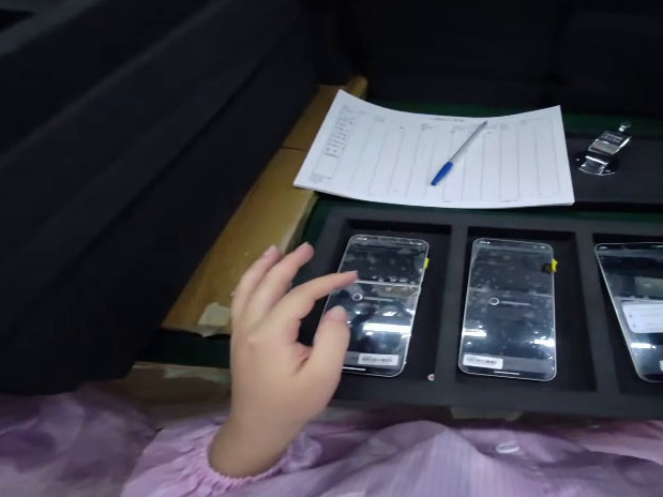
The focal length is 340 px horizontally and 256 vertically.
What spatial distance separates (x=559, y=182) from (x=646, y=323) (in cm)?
20.4

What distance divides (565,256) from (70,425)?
586 mm

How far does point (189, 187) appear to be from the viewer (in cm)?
31.5

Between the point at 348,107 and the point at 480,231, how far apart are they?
0.29 m

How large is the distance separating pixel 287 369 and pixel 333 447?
10.43 inches

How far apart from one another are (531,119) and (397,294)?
1.166 ft

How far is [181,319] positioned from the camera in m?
0.33

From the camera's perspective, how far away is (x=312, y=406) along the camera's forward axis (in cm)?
20.2

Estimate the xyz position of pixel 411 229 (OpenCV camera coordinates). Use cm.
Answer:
(7.7, -2.5, 32.7)

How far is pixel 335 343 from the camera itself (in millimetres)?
208

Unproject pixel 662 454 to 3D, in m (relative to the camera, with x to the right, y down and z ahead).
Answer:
(0.406, 0.345, 0.303)

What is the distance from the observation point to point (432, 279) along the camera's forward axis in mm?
292

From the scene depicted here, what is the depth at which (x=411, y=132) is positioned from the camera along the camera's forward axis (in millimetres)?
444

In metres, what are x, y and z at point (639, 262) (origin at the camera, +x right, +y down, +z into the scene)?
(0.277, 0.014, 0.246)

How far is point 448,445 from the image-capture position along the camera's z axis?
0.676 feet

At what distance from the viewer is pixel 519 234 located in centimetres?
29.5

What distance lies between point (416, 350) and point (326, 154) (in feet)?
0.99

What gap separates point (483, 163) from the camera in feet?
1.26
